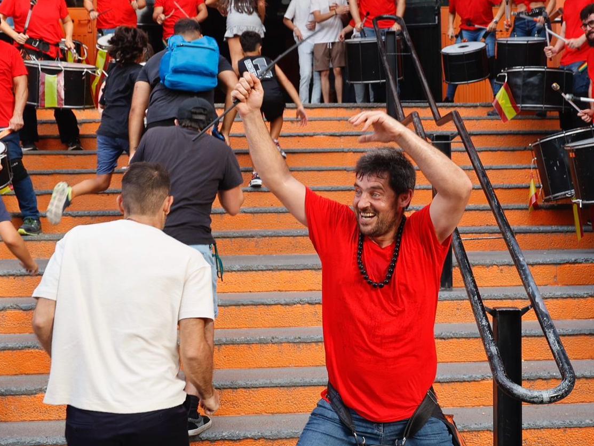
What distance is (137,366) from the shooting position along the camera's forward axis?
125 inches

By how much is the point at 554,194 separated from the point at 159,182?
3621 mm

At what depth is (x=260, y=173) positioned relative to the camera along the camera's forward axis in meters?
3.34

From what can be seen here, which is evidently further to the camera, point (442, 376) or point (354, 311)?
point (442, 376)

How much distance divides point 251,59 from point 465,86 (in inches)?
261

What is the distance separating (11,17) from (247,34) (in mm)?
3155

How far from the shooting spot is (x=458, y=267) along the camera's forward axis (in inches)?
241

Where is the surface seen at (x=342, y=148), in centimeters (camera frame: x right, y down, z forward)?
(42, -69, 805)

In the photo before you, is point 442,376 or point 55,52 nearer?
point 442,376

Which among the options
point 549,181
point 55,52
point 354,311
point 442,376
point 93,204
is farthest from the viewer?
point 55,52

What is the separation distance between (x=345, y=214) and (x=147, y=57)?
14.2 feet

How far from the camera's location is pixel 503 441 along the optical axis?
385 centimetres

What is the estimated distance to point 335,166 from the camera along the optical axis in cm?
772

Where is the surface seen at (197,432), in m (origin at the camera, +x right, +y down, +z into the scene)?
(-0.51, 1.08, 4.52)

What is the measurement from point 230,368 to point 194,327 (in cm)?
201

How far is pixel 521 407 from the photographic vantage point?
4.08 m

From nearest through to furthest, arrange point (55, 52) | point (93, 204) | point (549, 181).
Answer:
1. point (549, 181)
2. point (93, 204)
3. point (55, 52)

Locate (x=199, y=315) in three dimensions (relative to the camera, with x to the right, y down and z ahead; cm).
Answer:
(-36, 34, 329)

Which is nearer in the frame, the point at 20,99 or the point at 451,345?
the point at 451,345

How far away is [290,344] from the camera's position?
206 inches

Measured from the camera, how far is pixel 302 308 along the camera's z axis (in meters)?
5.61

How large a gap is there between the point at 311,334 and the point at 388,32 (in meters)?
4.87

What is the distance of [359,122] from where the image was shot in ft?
9.80
